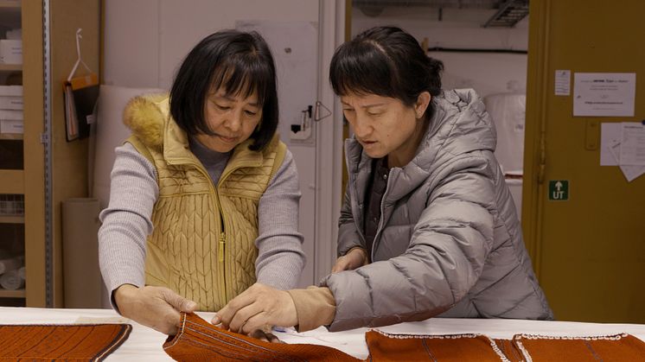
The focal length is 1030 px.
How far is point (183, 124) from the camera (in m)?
2.139
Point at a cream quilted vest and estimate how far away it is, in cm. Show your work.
Position in the image: (200, 209)
Endpoints: (165, 95), (226, 302)
Size in the image = √((226 − 165)² + (302 − 95)²) = 216 px
True size ≈ 45.9 cm
Distance = focal length × true size / size in the image = 1030 × 45.9 / 216 = 218.9 cm
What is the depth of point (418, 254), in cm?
185.5
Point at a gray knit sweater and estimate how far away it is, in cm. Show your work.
Position in the image: (145, 195)
Endpoints: (100, 214), (297, 225)
Size in the image = √((297 − 100)² + (225 − 214)²) = 197 px
True size ≈ 40.2 cm
Distance = focal length × true size / size in the image = 1030 × 40.2 / 197 = 210.2 cm
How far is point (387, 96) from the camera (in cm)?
202.6
